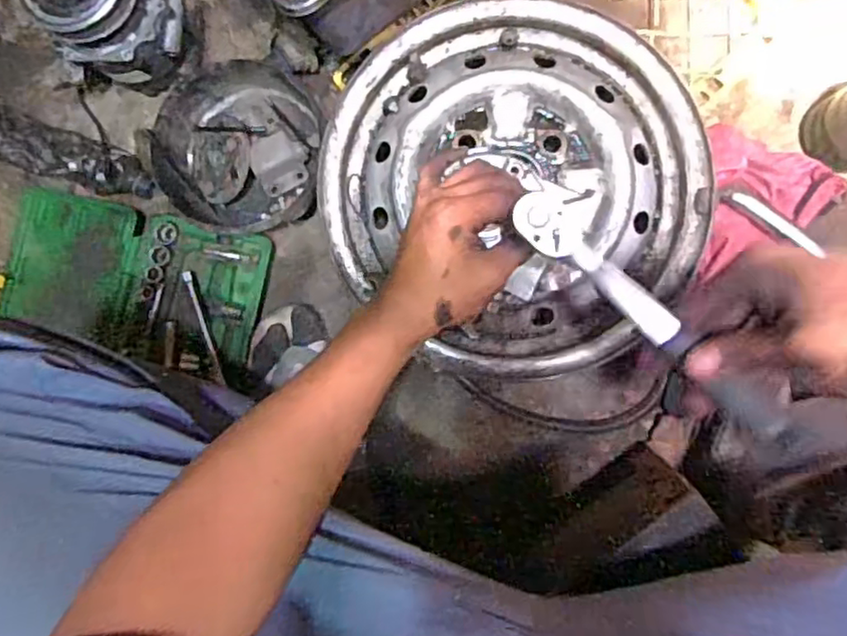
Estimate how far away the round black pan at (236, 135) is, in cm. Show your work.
Edge pixels: (149, 135), (323, 135)
Actual size: about 20.2 cm
Size in the image = 323 - 149 = 174 px
Focal length: about 660 px
Depth = focal length * actual size / size in the image = 660 * 20.2 / 174 = 76.6 cm
